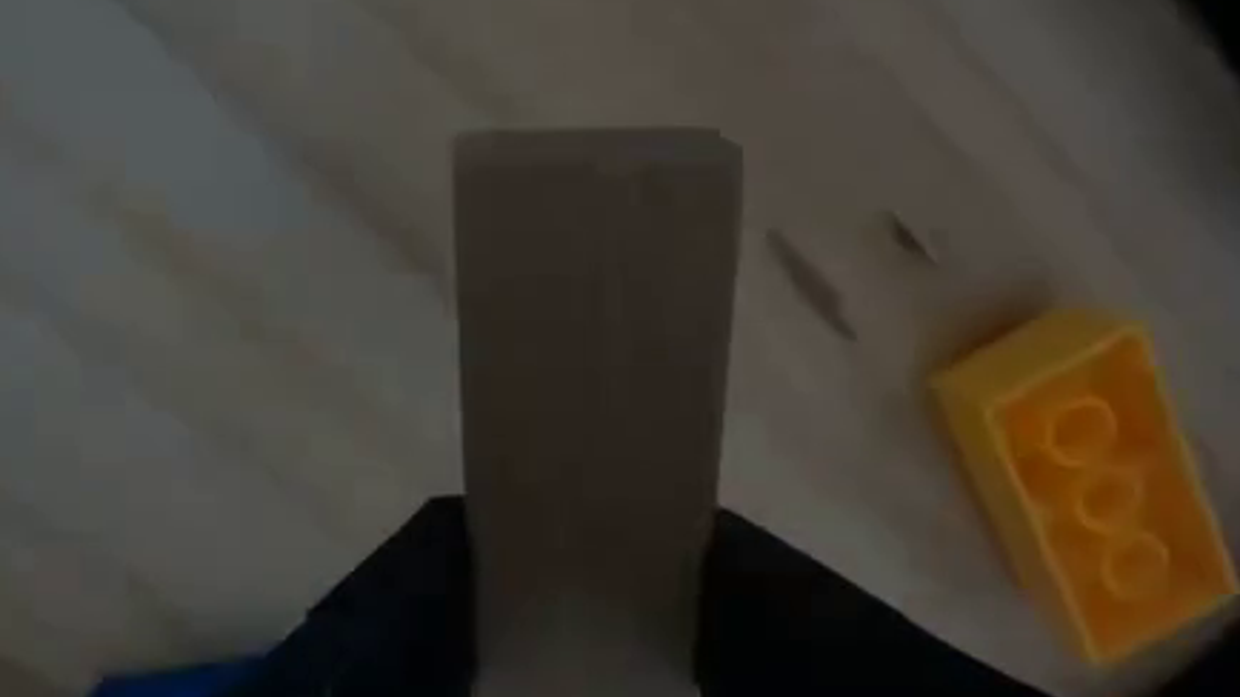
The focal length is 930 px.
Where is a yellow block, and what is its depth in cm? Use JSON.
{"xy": [1067, 432], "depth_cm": 17.4}
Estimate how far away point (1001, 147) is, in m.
0.174
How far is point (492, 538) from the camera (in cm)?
9.1
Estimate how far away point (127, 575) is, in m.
0.186
